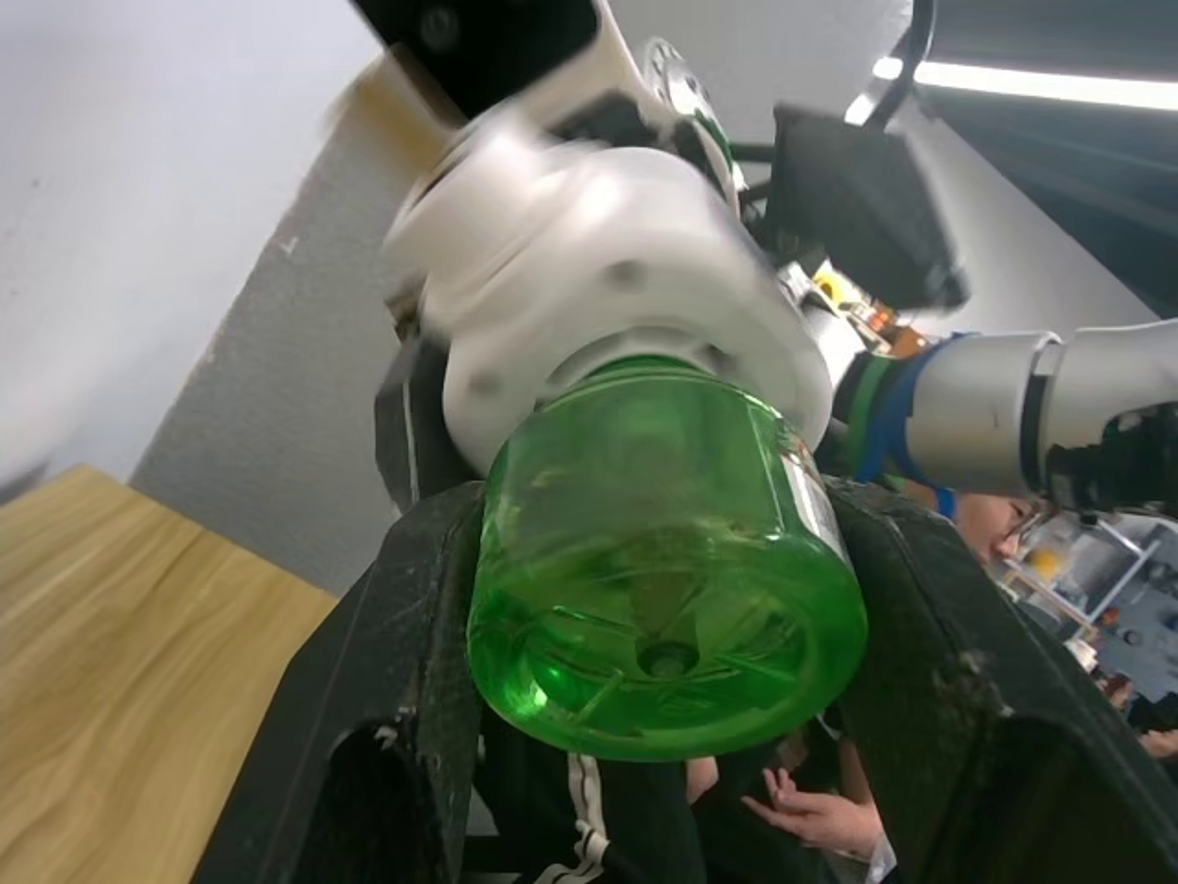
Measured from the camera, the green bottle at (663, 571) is 7.2 centimetres away.
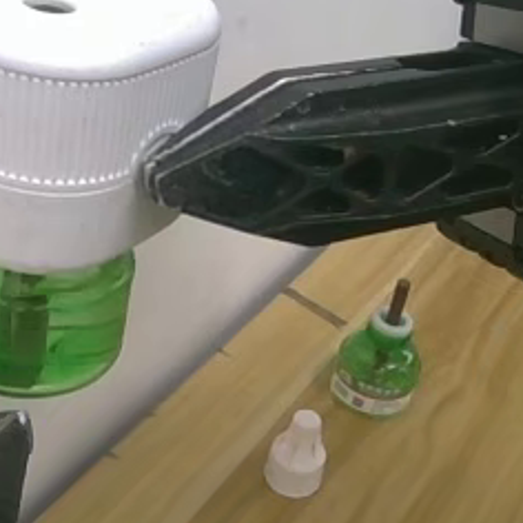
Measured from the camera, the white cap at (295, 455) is 40.0 centimetres away.
